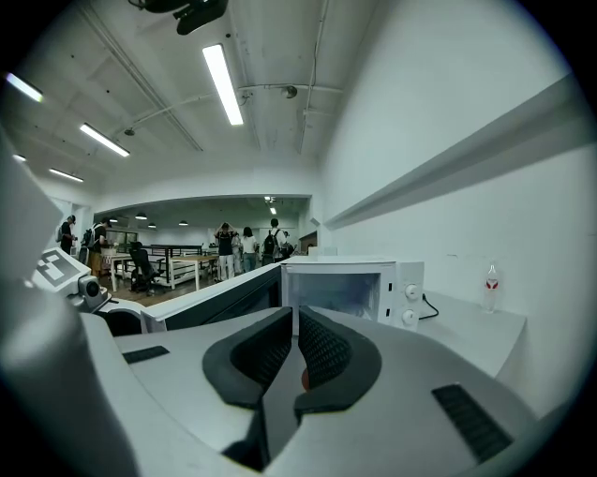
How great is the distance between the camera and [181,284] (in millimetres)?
2833

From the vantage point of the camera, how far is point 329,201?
7.597 ft

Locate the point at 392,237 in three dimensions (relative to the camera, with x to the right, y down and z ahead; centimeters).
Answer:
(79.3, -0.6, 107.8)

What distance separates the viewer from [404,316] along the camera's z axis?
313 millimetres

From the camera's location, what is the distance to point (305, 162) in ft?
9.48

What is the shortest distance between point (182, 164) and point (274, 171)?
2.37 meters

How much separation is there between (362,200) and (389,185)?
387 millimetres

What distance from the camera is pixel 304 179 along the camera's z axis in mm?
2873

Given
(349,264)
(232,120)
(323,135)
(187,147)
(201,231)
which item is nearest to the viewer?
(349,264)

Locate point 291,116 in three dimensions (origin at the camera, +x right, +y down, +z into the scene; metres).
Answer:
(-0.109, -2.095, 1.990)

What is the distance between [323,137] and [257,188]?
167.6cm

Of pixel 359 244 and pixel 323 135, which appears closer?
pixel 359 244

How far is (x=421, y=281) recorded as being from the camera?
31.6 centimetres

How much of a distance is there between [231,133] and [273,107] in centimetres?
115.1

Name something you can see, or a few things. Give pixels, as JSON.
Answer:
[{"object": "small bottle", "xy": [491, 285]}, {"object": "door", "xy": [215, 299]}]

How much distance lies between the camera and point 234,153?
278.6 centimetres

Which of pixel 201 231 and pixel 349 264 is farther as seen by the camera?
pixel 201 231

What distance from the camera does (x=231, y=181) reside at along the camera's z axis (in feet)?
9.06
